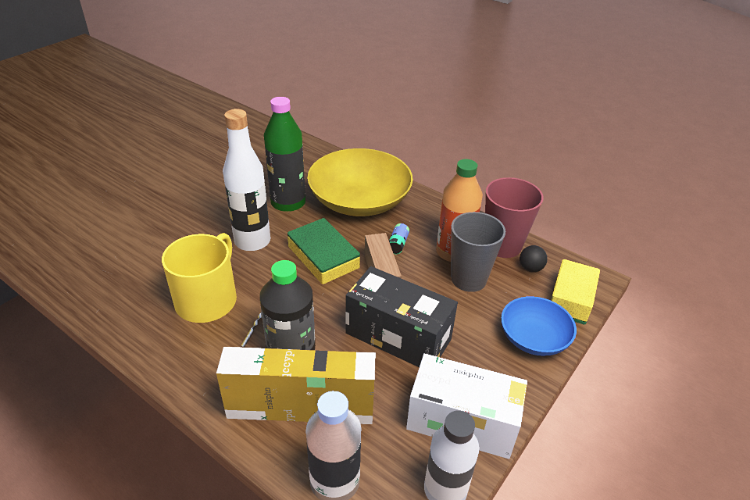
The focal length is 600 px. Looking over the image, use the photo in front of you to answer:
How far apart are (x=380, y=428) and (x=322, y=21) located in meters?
3.16

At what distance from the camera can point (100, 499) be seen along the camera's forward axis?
1334mm

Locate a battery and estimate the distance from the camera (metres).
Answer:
(398, 237), 0.977 metres

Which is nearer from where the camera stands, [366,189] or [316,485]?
[316,485]

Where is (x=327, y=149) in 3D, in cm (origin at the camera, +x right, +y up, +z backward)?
(-9.6, 20.3, -121.8)

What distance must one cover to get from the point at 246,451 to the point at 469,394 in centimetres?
27.2

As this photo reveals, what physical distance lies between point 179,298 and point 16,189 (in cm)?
48.3

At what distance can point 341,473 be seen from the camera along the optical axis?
0.63 meters

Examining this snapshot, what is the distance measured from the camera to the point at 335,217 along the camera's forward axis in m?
1.05

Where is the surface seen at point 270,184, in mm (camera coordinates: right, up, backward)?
(-180, 112, -1038)

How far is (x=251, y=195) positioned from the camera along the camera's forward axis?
911 mm

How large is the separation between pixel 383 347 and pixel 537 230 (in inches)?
54.97

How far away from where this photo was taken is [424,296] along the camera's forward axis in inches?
31.67

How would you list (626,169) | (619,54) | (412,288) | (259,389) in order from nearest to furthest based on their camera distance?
(259,389) < (412,288) < (626,169) < (619,54)

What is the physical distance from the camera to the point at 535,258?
0.93 metres

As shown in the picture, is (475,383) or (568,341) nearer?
(475,383)

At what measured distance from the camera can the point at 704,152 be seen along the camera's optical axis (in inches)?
99.17

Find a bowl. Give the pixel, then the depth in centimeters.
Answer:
(359, 181), 112.8 centimeters

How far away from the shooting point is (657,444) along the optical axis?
58.28 inches
